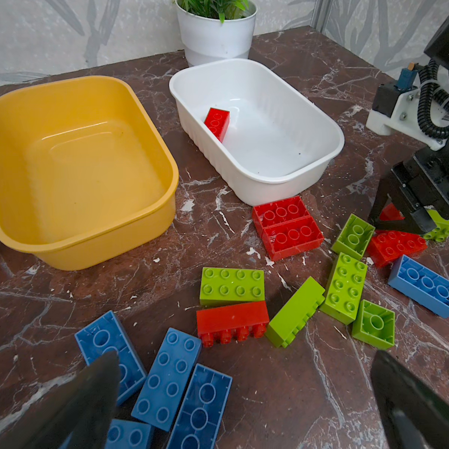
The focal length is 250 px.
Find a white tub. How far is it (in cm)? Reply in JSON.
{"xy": [279, 147], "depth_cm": 40.2}
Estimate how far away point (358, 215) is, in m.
0.344
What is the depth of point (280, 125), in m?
0.419
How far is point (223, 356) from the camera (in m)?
0.236
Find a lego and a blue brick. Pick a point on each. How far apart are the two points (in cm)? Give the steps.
Lego: pixel (197, 426), depth: about 19.1 cm
Blue brick: pixel (162, 391), depth: about 20.0 cm
Offset across the image: about 3.5 cm
Depth offset = 20.0 - 19.1 = 0.9 cm
Total distance = sqrt(offset across the image^2 + depth offset^2) = sqrt(3.5^2 + 0.9^2) = 3.6 cm
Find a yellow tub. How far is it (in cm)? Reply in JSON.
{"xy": [82, 172], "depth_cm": 33.2}
